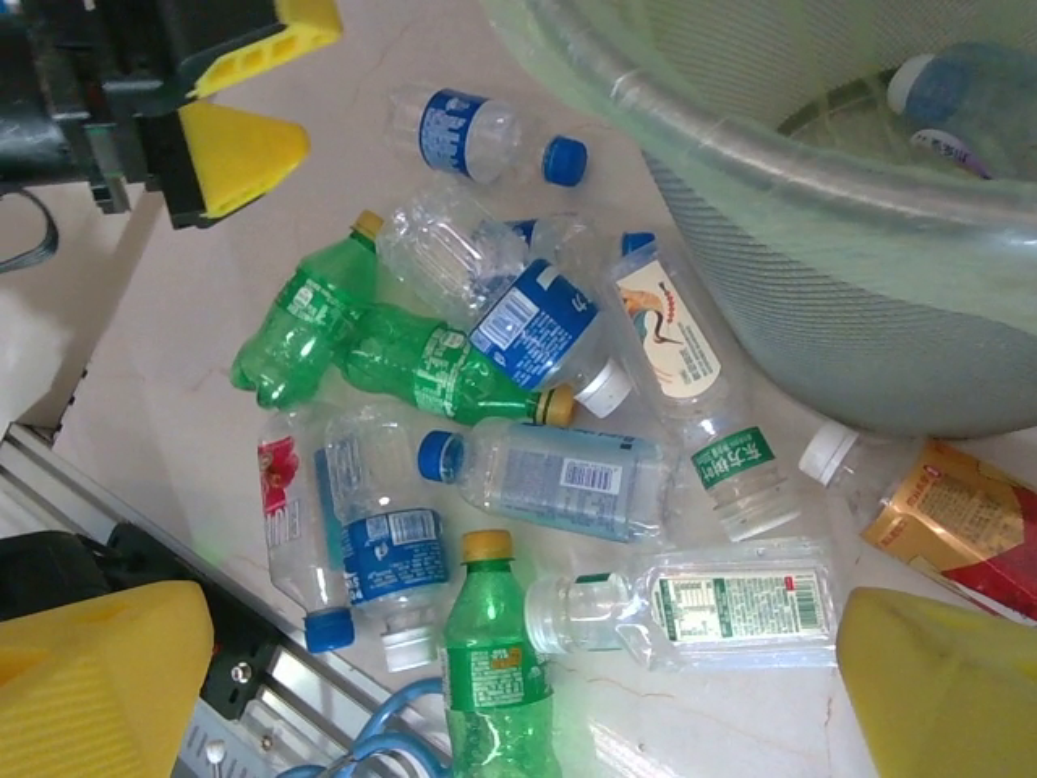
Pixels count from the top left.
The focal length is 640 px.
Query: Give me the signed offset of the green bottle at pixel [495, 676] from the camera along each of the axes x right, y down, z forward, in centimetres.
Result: (-1.1, 14.9, 32.9)
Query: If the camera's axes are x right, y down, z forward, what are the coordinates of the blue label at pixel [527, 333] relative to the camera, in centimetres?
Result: (0.6, -2.9, 33.4)
